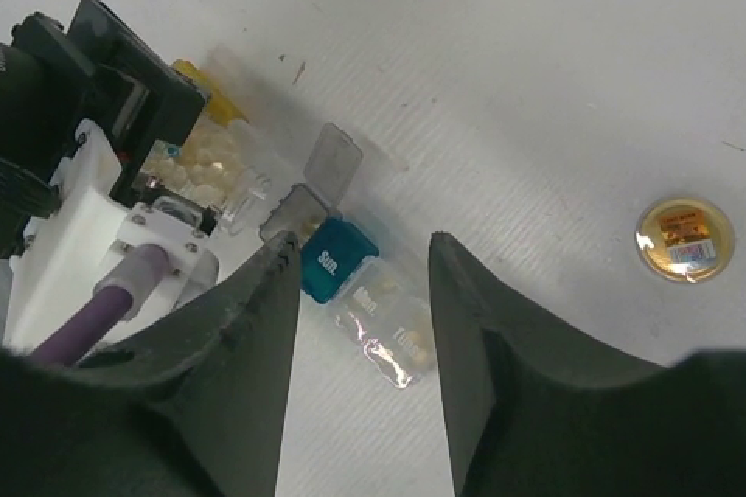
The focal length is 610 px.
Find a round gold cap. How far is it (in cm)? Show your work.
Location: (684, 239)
Endpoints: (684, 198), (684, 281)
Span in the image = 281 - 198 = 83 px
Real span ~ 3.6 cm
Depth = focal length * real span / span in the image = 610 * 3.6 / 83 = 26.5 cm
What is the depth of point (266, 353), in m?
0.10
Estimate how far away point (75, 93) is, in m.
0.20
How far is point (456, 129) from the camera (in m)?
0.32
